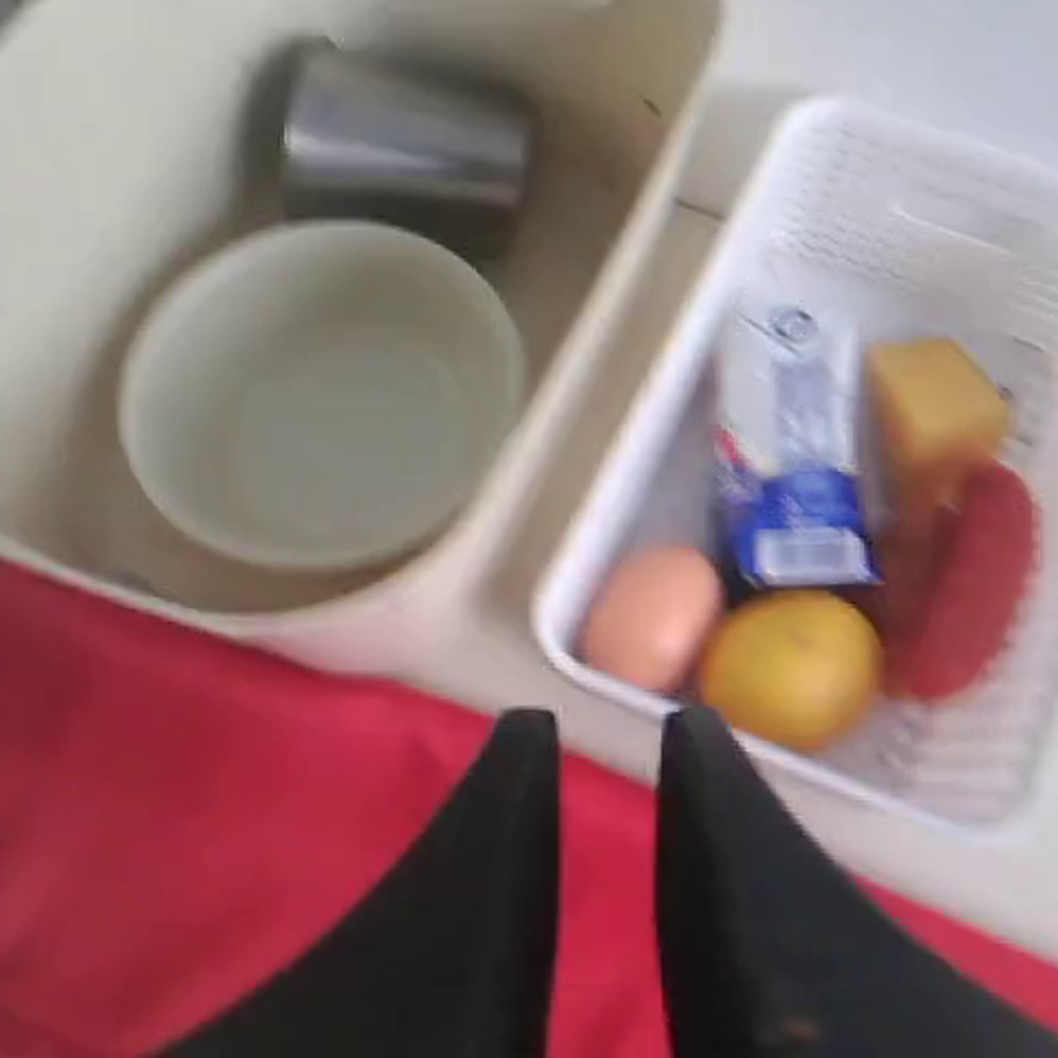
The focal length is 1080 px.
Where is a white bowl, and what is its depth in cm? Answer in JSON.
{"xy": [325, 397], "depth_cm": 40.4}
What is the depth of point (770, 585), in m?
0.34
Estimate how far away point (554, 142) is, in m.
0.42
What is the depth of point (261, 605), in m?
0.37
